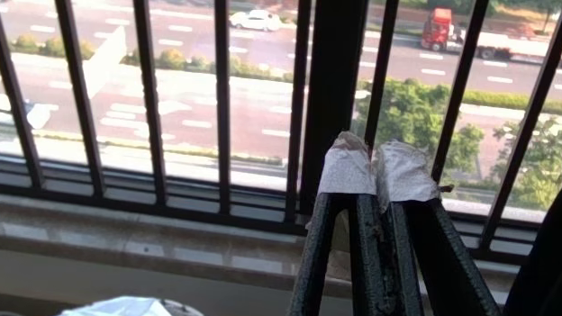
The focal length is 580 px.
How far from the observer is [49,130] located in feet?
3.826

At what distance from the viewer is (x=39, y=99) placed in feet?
3.681

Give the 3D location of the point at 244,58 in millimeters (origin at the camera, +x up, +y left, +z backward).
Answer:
(166, 59, -1005)

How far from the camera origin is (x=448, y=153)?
3.424 feet

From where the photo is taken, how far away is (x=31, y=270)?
4.117 ft

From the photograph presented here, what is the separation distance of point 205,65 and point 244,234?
360 millimetres

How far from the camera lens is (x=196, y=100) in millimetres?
1067

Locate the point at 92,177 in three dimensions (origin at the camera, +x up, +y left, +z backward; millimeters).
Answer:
(-39, 362, -1168)

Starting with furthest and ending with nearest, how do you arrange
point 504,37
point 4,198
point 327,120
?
point 4,198, point 327,120, point 504,37

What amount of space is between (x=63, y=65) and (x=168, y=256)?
1.303ft

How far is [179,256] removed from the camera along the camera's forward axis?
115.4 centimetres

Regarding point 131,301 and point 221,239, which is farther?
point 221,239

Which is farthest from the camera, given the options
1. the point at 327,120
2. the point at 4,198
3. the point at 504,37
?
the point at 4,198

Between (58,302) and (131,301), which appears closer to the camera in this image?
(131,301)

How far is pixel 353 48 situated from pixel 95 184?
1.893 ft

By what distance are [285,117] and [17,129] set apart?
49.7 centimetres

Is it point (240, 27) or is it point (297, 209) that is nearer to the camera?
point (240, 27)

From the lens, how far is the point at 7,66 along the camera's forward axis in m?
1.053

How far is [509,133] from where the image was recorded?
3.270 ft

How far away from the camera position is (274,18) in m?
0.948

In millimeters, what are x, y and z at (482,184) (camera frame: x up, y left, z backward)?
(-49, -379, -1082)

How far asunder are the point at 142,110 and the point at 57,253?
342 millimetres

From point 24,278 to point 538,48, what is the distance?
3.616ft
